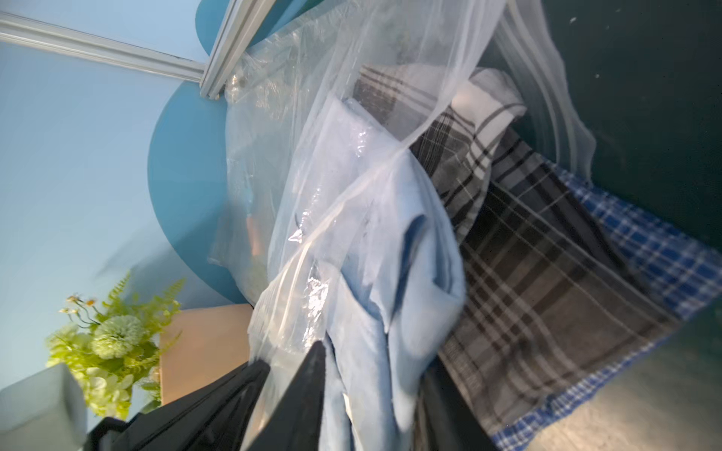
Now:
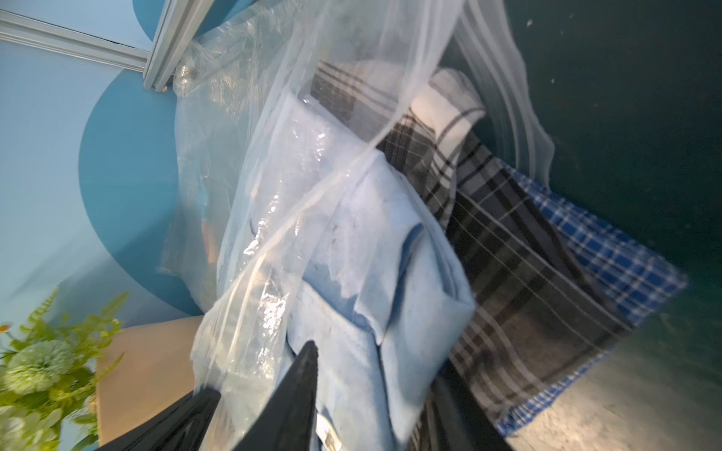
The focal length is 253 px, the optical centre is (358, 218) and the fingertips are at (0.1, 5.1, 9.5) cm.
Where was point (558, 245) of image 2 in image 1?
[600, 238]
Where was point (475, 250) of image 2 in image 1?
[513, 241]
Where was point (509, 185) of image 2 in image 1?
[550, 179]
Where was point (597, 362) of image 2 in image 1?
[643, 355]
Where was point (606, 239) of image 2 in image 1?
[653, 232]
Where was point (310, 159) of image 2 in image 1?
[350, 157]
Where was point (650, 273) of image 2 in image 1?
[700, 266]
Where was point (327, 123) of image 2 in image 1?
[367, 123]
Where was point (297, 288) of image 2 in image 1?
[333, 275]
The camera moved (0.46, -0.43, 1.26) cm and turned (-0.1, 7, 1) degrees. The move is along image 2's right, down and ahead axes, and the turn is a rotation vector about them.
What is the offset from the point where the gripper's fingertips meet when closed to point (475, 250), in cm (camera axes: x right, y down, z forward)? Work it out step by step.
Match in image 1: (513, 241)
Lens distortion: small, but non-square pixels can throw off triangulation
Estimated depth ≈ 12.4 cm
Right of the camera = (x - centre x) * depth / focal length = (475 - 358) * 12.4 / 253 = 5.7 cm
Down from the camera = (y - centre y) * depth / focal length = (250 - 218) * 12.4 / 253 = 1.6 cm
Offset = (right, down, depth) - fingertips = (5.7, 1.6, 12.4) - (0.1, 5.1, 9.5) = (5.6, -3.5, 2.9) cm
Would closing now pinch that exact spot? no
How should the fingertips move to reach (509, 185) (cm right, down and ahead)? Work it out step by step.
Match in image 1: (550, 179)
Lens distortion: small
With the camera's turn undone = (550, 179) rotated by (0.1, -7, -1) degrees = (505, 179)
Disparity in y = 179 - 185 = -6 px, too small to triangulate
Estimated depth ≈ 12.3 cm
Right of the camera = (x - centre x) * depth / focal length = (509 - 358) * 12.3 / 253 = 7.3 cm
Down from the camera = (y - centre y) * depth / focal length = (185 - 218) * 12.3 / 253 = -1.6 cm
Offset = (right, down, depth) - fingertips = (7.3, -1.6, 12.3) - (0.1, 5.1, 9.5) = (7.2, -6.7, 2.8) cm
Would closing now pinch that exact spot? no
